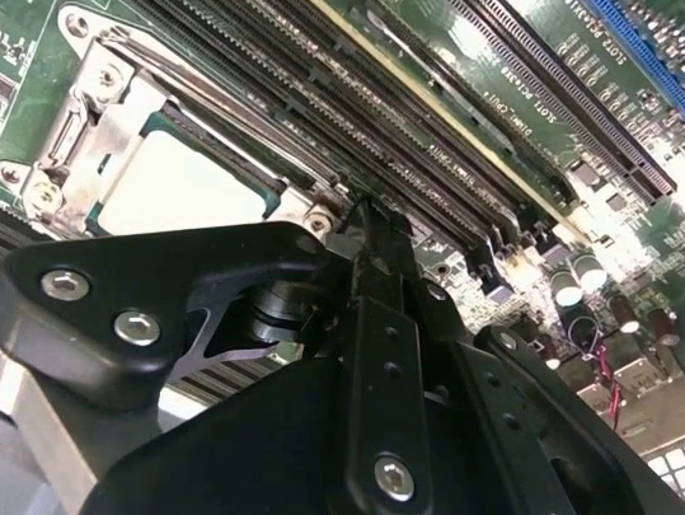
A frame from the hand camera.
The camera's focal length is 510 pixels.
[INFO] shallower of the surface at column 59, row 279 and the surface at column 568, row 165: The surface at column 59, row 279.
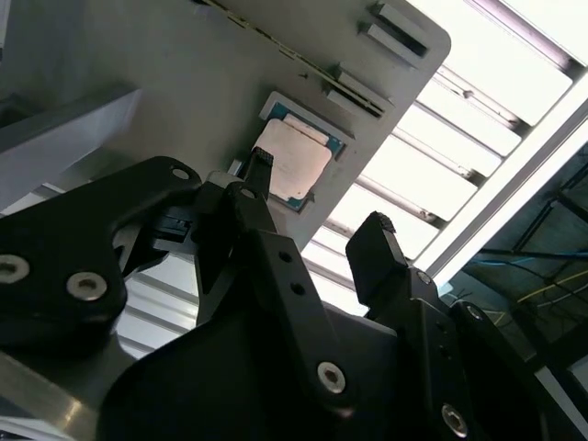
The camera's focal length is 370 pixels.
[INFO] shallower of the surface at column 480, row 69 and the surface at column 146, row 274: The surface at column 480, row 69.
